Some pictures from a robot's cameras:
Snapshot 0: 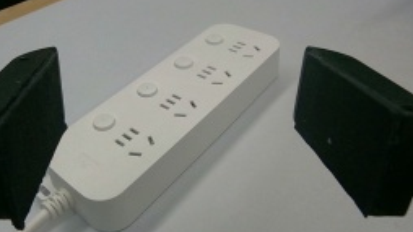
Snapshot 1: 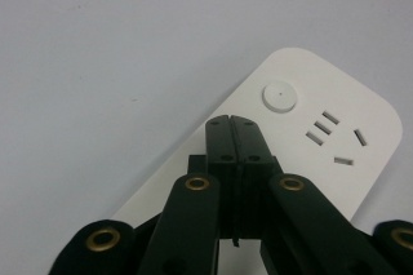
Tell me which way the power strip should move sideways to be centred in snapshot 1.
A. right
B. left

B

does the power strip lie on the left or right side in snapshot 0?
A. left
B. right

A

